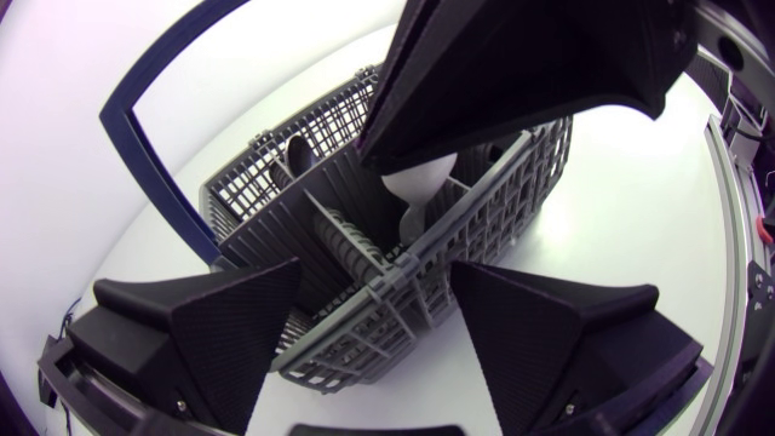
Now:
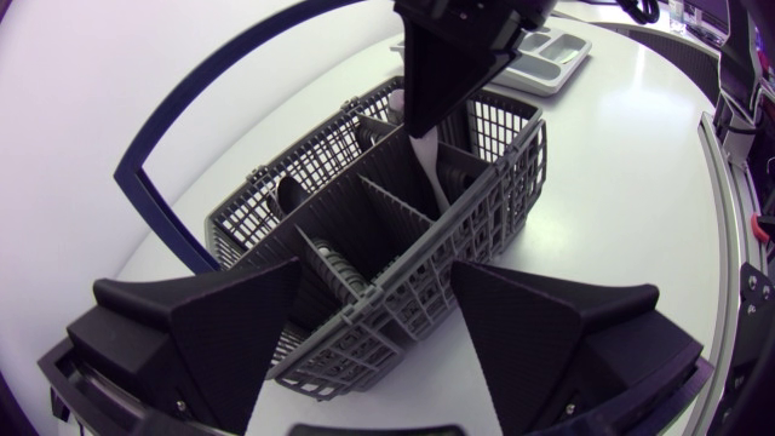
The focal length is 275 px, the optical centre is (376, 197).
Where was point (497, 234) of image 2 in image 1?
[520, 211]
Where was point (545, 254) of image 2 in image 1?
[562, 240]
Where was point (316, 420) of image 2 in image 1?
[318, 419]
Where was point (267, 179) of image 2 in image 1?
[271, 146]
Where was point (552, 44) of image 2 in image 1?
hidden
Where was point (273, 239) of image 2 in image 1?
[278, 205]
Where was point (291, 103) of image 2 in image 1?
[293, 82]
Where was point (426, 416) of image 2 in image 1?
[438, 411]
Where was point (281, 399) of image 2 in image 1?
[275, 390]
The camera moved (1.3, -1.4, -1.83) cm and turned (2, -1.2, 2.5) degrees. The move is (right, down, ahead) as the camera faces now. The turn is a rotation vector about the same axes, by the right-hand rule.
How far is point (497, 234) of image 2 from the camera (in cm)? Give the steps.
Same point in image 1: (520, 211)
Lens distortion: too large to triangulate
Depth ~ 18.6 cm
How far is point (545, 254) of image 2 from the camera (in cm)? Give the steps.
Same point in image 1: (562, 240)
Lens distortion: too large to triangulate
Depth ~ 20.0 cm
